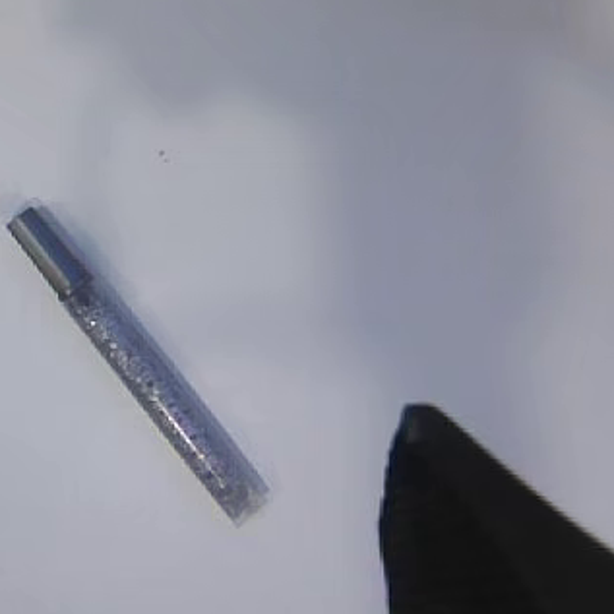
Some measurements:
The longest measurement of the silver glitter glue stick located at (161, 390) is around 5.1 inches.
